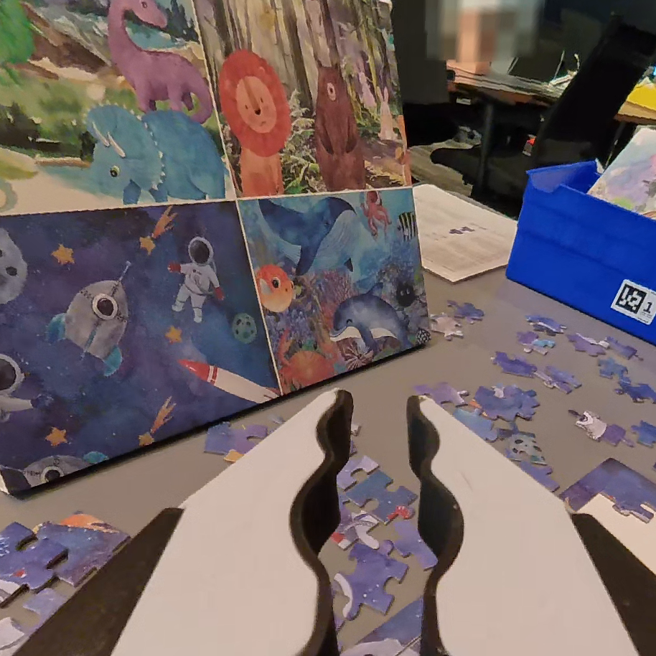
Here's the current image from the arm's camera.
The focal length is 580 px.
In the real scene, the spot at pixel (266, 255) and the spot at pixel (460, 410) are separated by 6 inches, point to point.
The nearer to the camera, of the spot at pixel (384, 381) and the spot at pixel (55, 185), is the spot at pixel (55, 185).
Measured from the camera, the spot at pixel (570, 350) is 20 inches away.
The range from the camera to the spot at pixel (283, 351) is 14 inches.
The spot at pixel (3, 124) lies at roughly 11 inches from the camera.
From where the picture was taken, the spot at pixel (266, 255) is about 14 inches away.
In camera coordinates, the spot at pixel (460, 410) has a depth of 15 inches.
